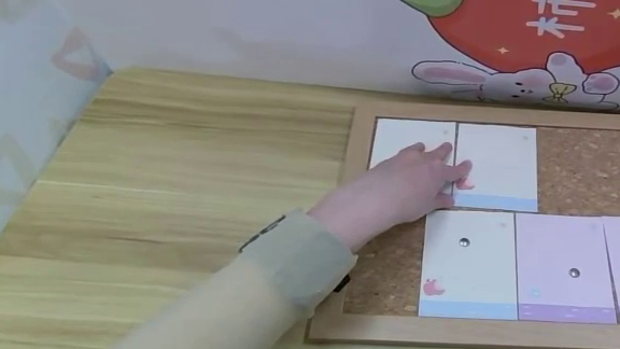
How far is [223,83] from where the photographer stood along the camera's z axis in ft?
2.227

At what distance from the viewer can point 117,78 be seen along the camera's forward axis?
710 millimetres

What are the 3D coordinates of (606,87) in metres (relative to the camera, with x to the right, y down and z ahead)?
(0.319, -0.108, 0.494)

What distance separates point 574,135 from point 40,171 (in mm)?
578

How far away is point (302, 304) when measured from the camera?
370 millimetres

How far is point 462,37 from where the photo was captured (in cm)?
49.6

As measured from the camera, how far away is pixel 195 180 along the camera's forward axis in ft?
1.955

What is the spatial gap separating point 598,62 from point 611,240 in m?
0.207

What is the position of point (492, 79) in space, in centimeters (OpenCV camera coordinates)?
(19.8, -11.9, 53.5)

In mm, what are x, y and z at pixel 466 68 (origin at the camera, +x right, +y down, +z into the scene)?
(165, -130, 530)

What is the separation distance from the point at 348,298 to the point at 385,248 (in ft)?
0.201

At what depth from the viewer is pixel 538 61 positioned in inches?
19.25

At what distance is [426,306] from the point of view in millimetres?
449

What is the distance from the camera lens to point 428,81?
0.566 meters

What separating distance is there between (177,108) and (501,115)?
381 mm

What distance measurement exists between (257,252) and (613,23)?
0.388 meters

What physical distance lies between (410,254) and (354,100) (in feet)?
0.745

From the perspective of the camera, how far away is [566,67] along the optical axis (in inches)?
19.18
